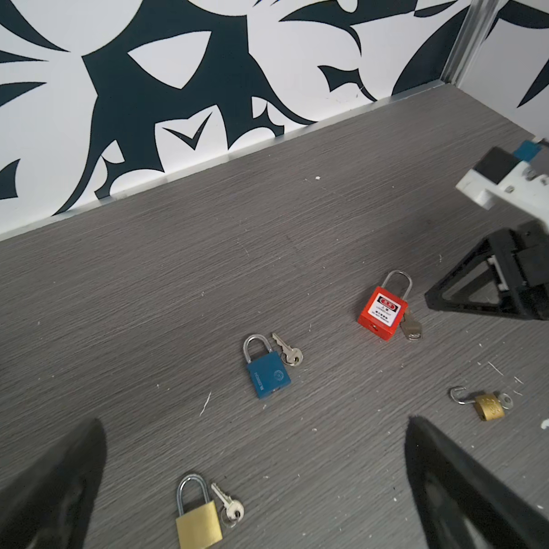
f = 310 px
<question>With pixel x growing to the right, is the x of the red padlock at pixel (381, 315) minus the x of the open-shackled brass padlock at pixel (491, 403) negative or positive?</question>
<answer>Negative</answer>
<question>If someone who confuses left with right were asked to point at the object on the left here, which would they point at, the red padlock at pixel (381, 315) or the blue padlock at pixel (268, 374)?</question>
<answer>The red padlock</answer>
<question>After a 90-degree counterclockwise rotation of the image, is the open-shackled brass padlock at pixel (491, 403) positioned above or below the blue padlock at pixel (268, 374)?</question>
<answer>Above</answer>
